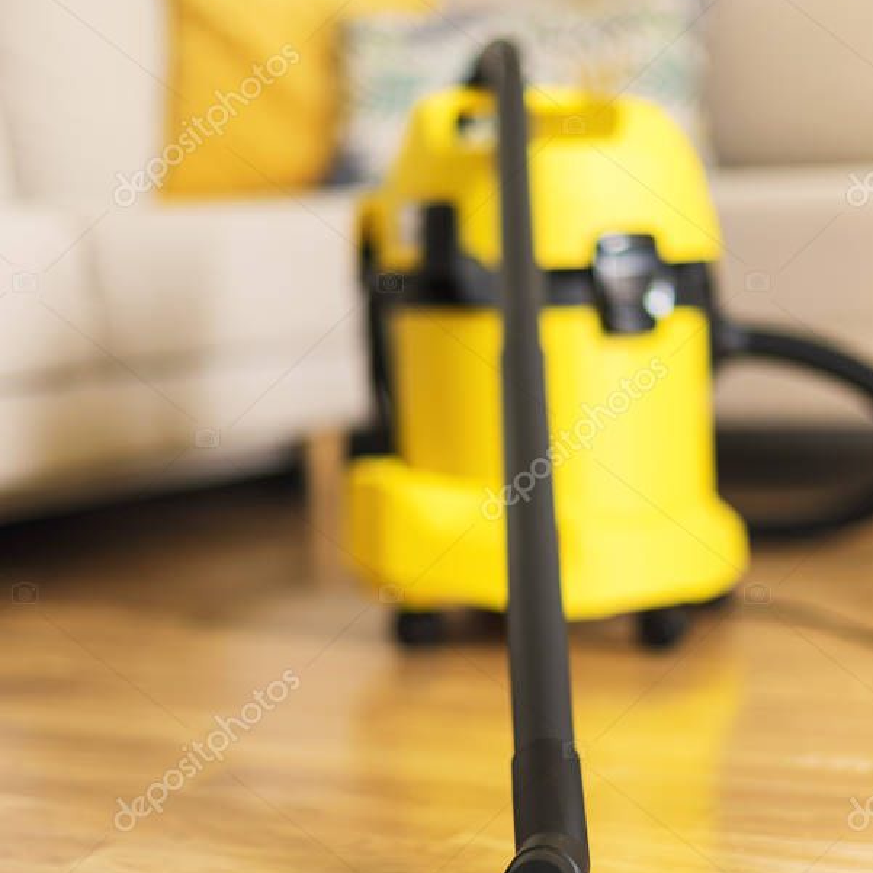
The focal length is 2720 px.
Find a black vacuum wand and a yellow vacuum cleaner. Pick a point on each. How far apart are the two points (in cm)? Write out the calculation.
Black vacuum wand: at (541, 732), depth ≈ 178.3 cm
Yellow vacuum cleaner: at (591, 360), depth ≈ 227.1 cm
Gap in the image plane ≈ 27.7 cm
Depth gap = 227.1 − 178.3 = 48.8 cm
Distance = √(gap in the image plane² + depth gap²) = √(27.7² + 48.8²) = 56.1 cm
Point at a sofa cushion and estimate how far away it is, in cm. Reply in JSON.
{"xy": [812, 16], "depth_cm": 321.5}
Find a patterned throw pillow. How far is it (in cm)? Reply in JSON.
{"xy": [549, 45], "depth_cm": 321.8}
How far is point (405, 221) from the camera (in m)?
2.326
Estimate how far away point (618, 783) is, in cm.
198.3
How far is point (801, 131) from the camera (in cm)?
325.0
